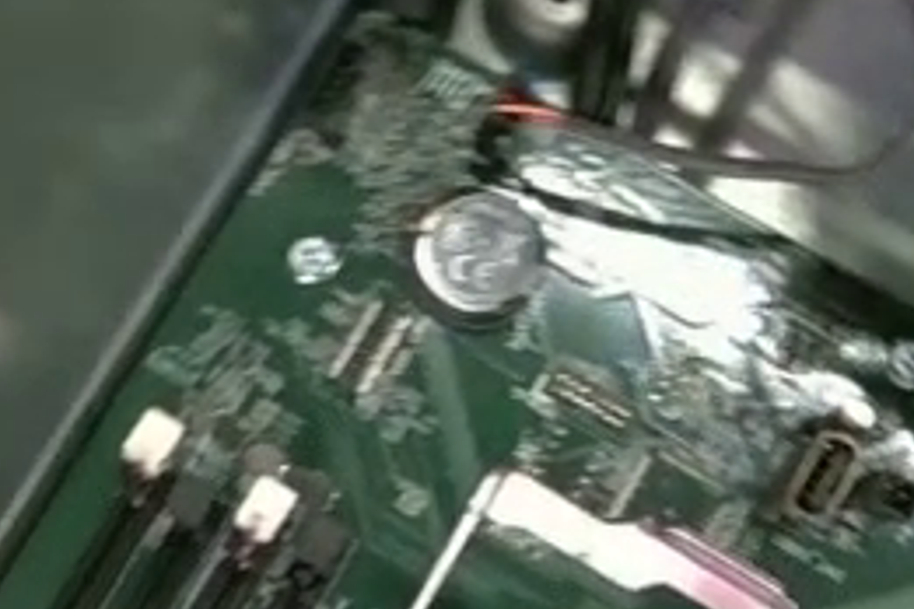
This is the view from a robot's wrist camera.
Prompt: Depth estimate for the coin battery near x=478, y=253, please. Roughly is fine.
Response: Approximately 23 centimeters.

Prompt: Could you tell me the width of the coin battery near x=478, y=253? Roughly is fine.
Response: About 2 centimeters.

